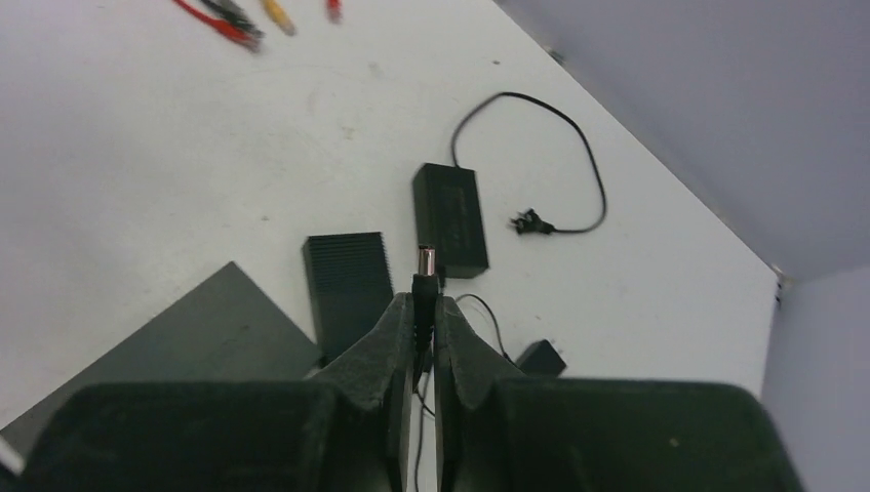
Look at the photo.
Operator: Figure out the length of the black box @ 445,185. (Unit: cm) No need to be exact.
Robot: 11 centimeters
Operator: I'm curious how wide the black box @ 445,185 is. (Unit: cm) No need to be exact.
Robot: 6 centimeters
